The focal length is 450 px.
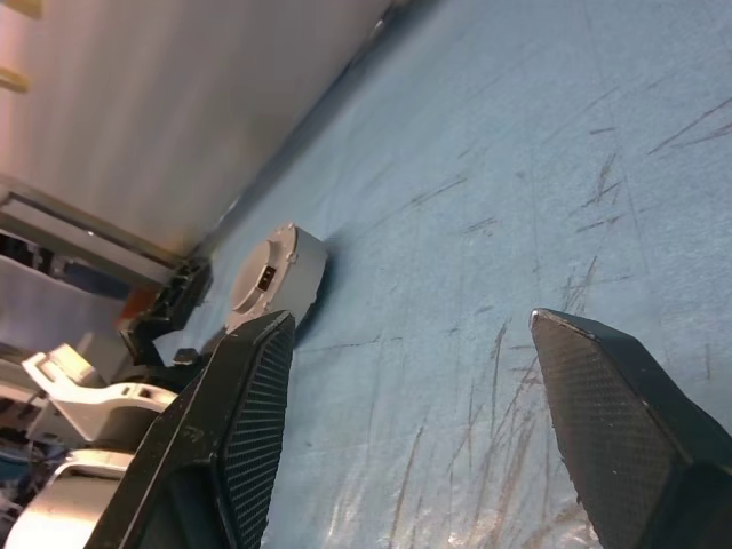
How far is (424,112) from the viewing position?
0.328 metres

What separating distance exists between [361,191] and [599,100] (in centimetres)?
19.5

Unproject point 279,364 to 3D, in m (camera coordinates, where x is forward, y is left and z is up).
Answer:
(0.089, 0.016, -0.018)

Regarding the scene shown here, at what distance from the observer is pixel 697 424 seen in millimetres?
62

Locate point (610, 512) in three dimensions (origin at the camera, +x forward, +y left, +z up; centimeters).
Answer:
(7.3, -4.1, -3.9)

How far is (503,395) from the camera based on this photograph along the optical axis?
0.513 ft

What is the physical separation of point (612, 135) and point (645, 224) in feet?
0.156

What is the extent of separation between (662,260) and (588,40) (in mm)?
132

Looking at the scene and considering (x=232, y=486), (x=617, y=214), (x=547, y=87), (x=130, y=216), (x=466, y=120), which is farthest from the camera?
(x=130, y=216)

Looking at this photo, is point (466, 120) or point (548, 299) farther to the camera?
point (466, 120)

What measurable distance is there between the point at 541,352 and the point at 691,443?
0.046 m

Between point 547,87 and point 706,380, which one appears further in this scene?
point 547,87

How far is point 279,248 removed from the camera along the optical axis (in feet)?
1.040

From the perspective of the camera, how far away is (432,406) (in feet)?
0.595

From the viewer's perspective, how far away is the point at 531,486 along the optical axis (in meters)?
0.134

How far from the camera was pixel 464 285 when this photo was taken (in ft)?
0.657

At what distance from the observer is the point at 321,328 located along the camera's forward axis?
293mm

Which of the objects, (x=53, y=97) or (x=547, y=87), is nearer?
(x=547, y=87)

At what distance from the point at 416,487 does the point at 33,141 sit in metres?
0.890

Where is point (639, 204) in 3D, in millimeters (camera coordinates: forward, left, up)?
(148, -92, 23)

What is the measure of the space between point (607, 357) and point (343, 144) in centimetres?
41.2

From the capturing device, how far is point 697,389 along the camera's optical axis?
0.362 feet

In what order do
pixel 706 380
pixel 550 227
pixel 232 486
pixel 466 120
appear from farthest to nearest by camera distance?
pixel 466 120 > pixel 550 227 > pixel 706 380 > pixel 232 486
